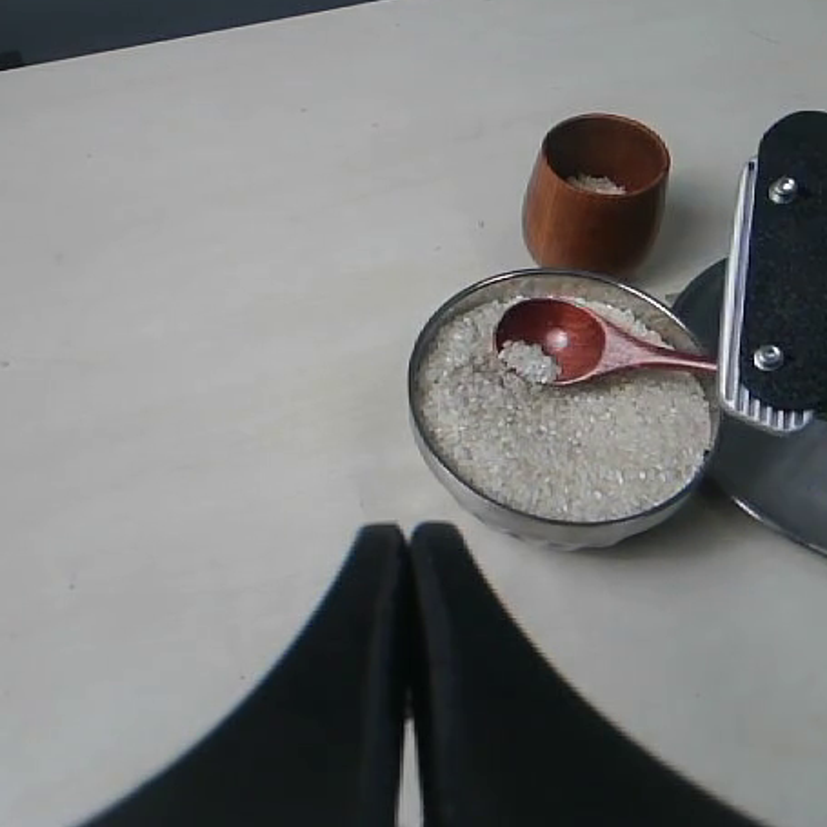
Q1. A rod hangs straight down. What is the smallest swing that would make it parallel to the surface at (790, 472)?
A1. ~88 degrees

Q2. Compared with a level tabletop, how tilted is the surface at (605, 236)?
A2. ~87 degrees

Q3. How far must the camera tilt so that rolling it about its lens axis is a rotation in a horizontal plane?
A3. ~33 degrees

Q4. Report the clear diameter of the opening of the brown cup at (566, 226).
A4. ~0.066 meters

